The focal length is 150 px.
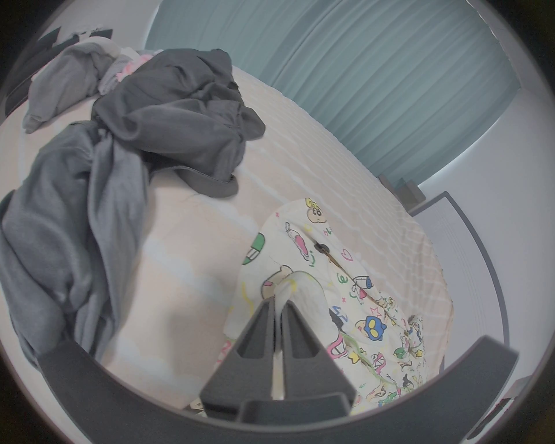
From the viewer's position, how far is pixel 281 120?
1.440 feet

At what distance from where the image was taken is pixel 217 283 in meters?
0.12

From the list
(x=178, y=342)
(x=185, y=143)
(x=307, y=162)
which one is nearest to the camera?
(x=178, y=342)

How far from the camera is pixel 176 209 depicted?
12.8 cm

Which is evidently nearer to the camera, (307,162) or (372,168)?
(307,162)

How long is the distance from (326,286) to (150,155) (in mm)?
219

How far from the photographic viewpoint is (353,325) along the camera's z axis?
149 mm

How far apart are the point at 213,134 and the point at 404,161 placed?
1.71 m

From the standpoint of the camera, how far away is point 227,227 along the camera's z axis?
149mm

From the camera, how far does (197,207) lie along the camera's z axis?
0.14 m

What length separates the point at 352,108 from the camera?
0.95 m

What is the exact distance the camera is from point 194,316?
93 millimetres

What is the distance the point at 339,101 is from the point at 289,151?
112.2 centimetres

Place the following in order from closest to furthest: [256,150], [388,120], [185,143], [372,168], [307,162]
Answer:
[185,143], [256,150], [307,162], [388,120], [372,168]

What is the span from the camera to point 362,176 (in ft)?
2.26

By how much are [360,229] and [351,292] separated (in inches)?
7.24

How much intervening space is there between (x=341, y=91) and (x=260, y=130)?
1.18 m

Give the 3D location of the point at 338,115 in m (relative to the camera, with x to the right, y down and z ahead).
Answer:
(0.514, -0.892, 1.029)

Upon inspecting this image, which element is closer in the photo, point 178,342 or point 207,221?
point 178,342

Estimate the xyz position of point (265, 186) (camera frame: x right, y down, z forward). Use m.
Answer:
(-0.016, -0.053, 0.217)

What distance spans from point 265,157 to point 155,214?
205mm

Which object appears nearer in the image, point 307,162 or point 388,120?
point 307,162

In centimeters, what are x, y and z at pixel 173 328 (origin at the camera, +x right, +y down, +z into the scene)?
(-7.5, 7.8, 8.1)
